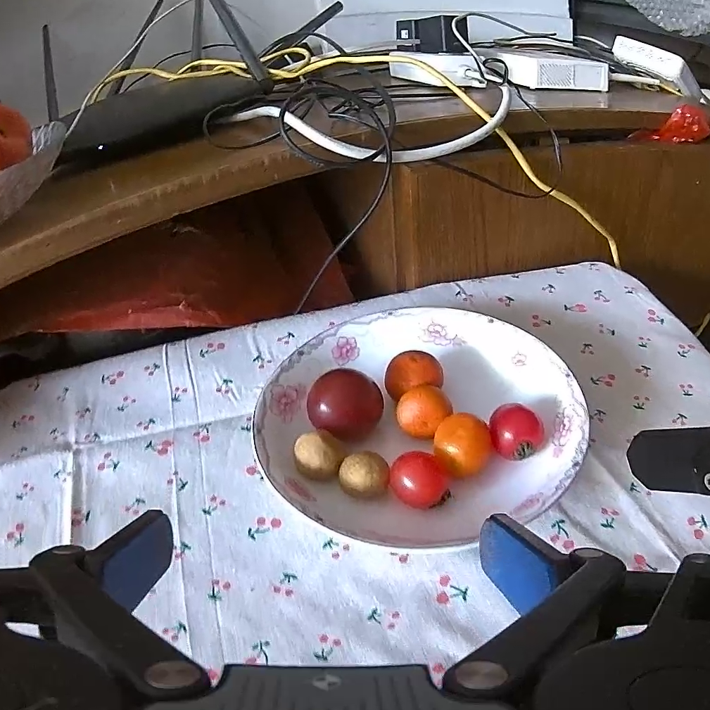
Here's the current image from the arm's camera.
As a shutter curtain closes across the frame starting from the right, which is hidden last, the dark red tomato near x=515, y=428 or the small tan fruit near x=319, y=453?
the small tan fruit

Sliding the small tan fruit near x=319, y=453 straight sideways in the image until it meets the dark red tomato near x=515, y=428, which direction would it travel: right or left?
right

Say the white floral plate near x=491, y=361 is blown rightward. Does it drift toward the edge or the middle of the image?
the edge

